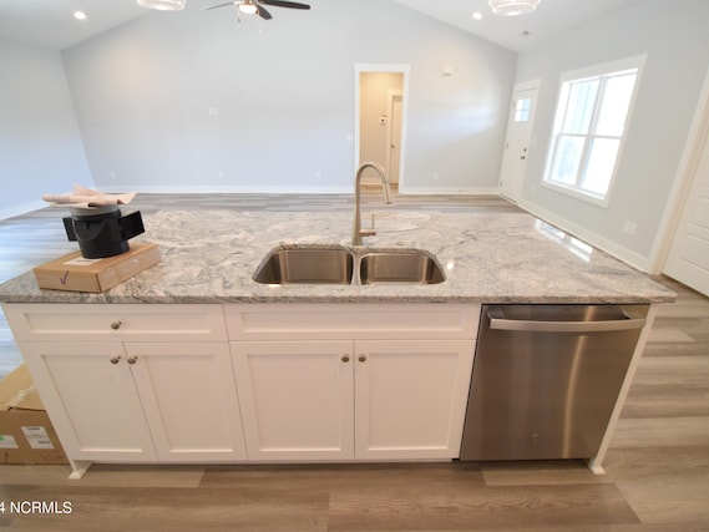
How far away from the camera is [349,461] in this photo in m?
1.54

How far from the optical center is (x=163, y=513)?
53.9 inches

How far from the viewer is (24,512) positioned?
1.38 meters

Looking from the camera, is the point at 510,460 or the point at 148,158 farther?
the point at 148,158

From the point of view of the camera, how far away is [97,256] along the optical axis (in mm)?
1165

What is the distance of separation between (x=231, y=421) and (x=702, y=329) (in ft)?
10.7

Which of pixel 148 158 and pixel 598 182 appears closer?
pixel 598 182

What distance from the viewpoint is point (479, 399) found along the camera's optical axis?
4.34ft

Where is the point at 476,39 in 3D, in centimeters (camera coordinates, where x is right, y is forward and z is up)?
(214, 610, 398)

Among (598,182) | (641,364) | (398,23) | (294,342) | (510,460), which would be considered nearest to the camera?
(294,342)

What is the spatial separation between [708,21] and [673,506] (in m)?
3.67

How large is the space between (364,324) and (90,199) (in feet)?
3.18

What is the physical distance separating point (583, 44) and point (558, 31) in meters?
0.61

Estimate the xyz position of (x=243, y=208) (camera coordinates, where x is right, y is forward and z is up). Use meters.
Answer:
(-1.88, 5.97, 0.98)

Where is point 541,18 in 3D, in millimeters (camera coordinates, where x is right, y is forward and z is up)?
(2451, 4551, 3251)

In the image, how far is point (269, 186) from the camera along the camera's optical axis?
714cm

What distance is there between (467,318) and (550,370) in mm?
401

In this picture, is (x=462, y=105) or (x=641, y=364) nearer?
(x=641, y=364)

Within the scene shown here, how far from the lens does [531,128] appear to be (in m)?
5.75

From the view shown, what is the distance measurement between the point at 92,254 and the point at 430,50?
6.67m

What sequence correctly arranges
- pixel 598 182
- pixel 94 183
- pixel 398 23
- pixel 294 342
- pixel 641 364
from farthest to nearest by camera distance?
1. pixel 94 183
2. pixel 398 23
3. pixel 598 182
4. pixel 641 364
5. pixel 294 342

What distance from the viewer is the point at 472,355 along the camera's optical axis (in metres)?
1.25

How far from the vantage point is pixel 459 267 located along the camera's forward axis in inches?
52.5
